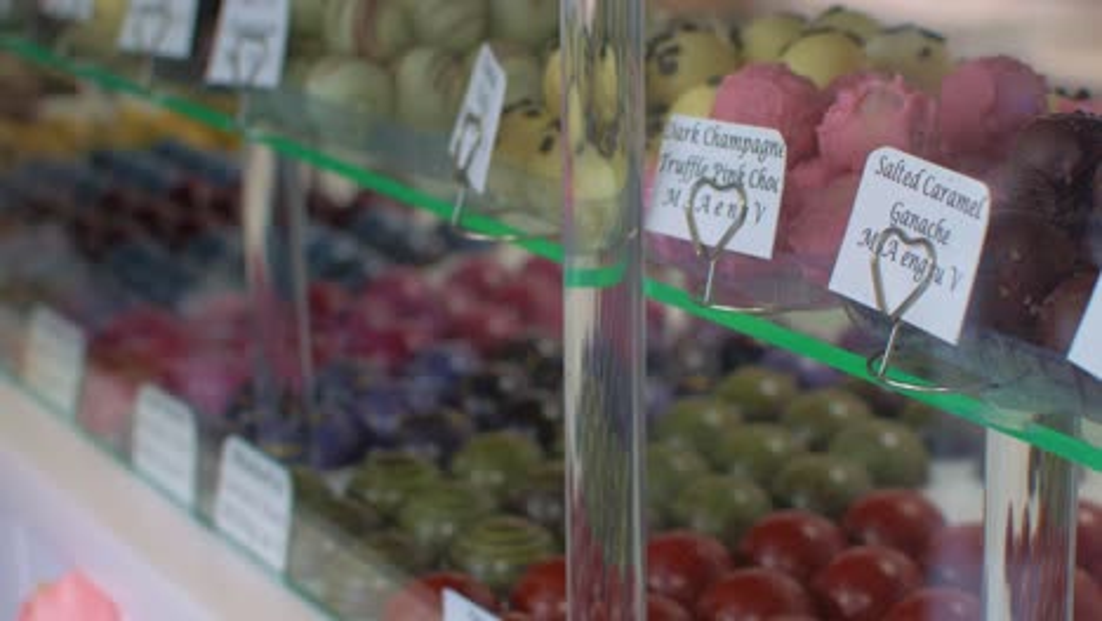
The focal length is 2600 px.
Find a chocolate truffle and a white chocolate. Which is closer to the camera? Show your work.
Chocolate truffle: at (1020, 271), depth ≈ 62.6 cm
White chocolate: at (686, 62), depth ≈ 86.2 cm
Depths: 62.6 < 86.2
Answer: chocolate truffle
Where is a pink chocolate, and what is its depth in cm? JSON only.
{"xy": [877, 123], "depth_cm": 69.5}
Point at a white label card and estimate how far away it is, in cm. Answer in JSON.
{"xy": [905, 259], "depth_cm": 64.0}
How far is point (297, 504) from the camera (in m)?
0.976
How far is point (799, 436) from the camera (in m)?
1.062
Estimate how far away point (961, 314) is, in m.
0.627
